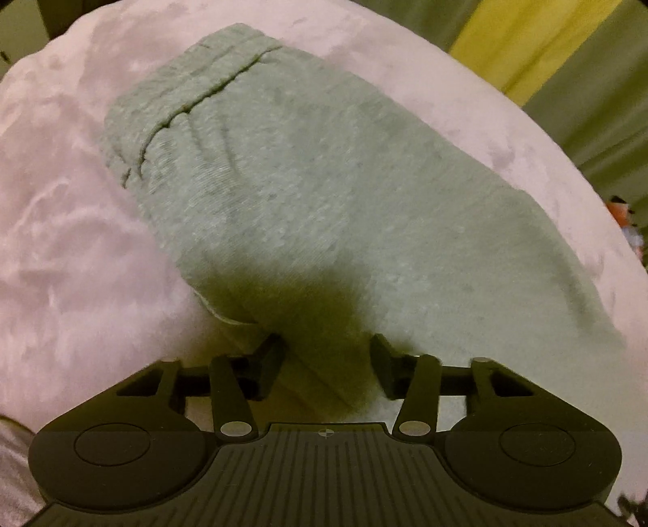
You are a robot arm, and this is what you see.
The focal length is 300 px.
**Question:** how much farther is the surface at (x=515, y=181) compared to the surface at (x=386, y=256)
Answer in millimetres.
**Answer:** 116 mm

**Question:** Does the surface at (x=538, y=59) sit beyond the 300 mm mark from the camera?
**Answer:** Yes

**Question:** How far away from the viewer does the surface at (x=547, y=399) sit in millimetres?
**Answer:** 60 mm

**Question:** Which of the surface at (x=397, y=468) or the surface at (x=138, y=258) is the shorter distance from the camera?
**Answer:** The surface at (x=397, y=468)

